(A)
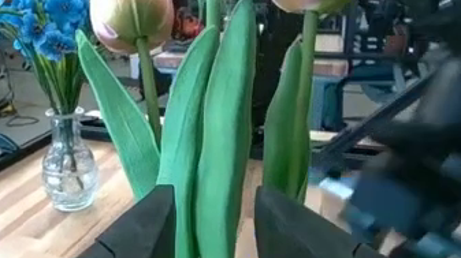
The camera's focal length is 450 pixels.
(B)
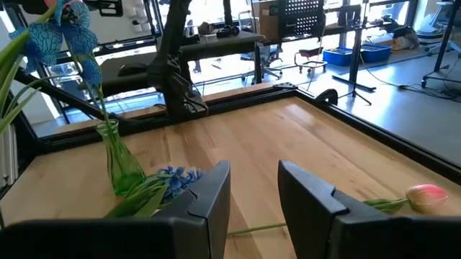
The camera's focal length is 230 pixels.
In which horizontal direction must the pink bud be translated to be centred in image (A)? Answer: right
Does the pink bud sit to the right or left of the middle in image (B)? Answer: right
